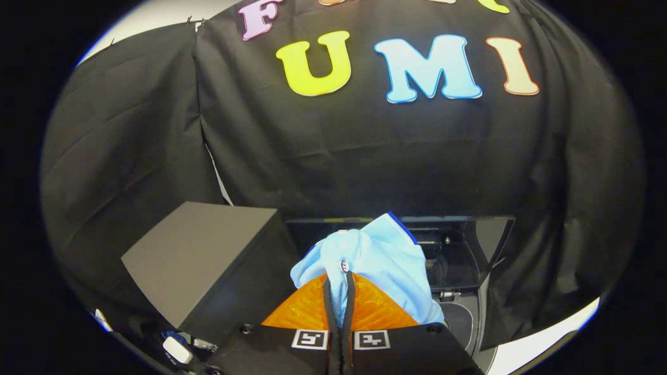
Is the spot at 488,221 out past 100 millimeters from the camera? -> Yes
I need to know: is the spot at 213,238 nearer the camera than the washing machine located at 472,252 is? -> No
From this vantage point, how far off is the light blue shirt located at 377,260? -> 140 millimeters
Let me know whether the dark grey box located at 199,260 is farther from the camera than 200 millimeters. -> Yes
How far back from the lens is the spot at 502,179? -> 661 millimeters
